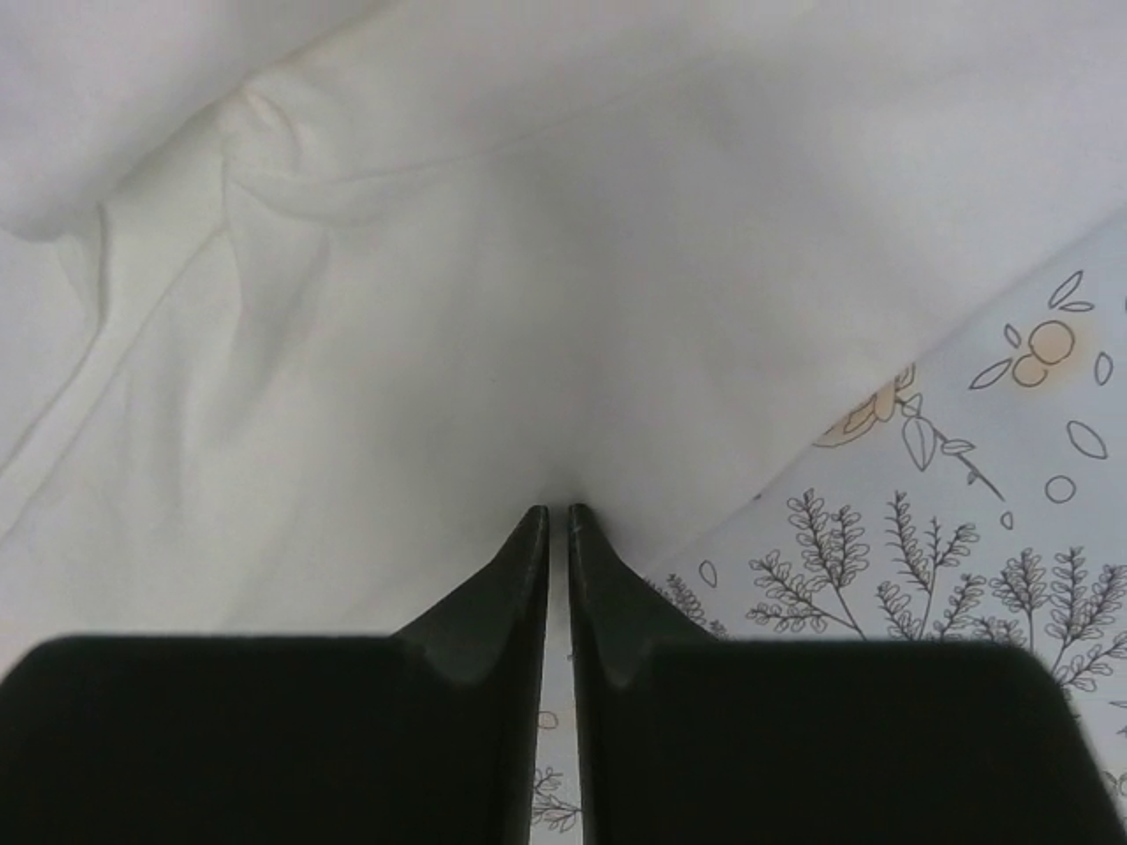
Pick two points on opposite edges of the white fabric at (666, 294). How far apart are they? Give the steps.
True size ≈ 18.6 cm
Endpoints: (94, 339), (1033, 266)
Apparent size = sqrt((1033 - 94)^2 + (339 - 266)^2) = 942 px
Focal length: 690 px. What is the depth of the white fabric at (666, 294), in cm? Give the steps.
Distance from the camera = focal length * true size / apparent size = 690 * 18.6 / 942 = 13.6 cm
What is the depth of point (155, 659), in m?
0.03
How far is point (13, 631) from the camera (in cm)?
16.8
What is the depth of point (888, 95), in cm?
11.9
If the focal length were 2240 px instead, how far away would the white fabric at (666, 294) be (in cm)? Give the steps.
Distance from the camera = focal length * true size / apparent size = 2240 * 18.6 / 942 = 44.2 cm
